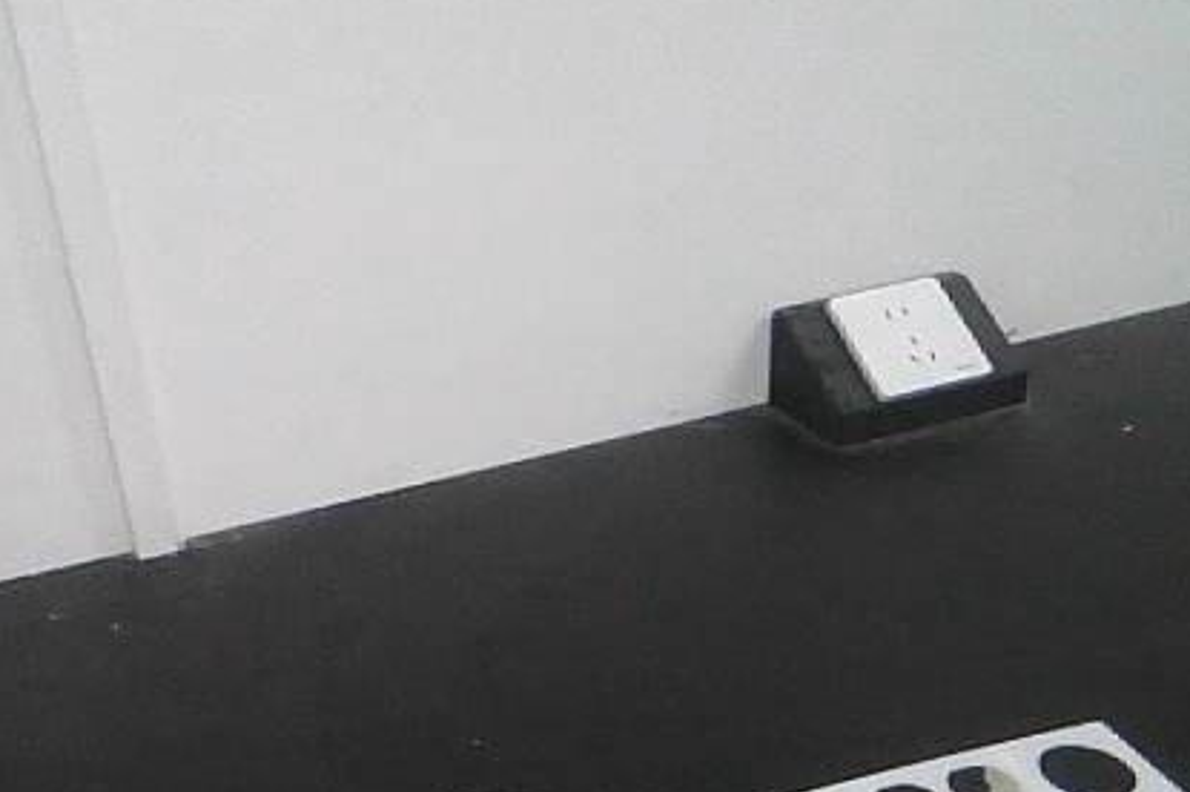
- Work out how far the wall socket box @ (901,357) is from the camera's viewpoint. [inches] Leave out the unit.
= 37
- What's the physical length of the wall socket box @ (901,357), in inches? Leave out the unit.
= 6
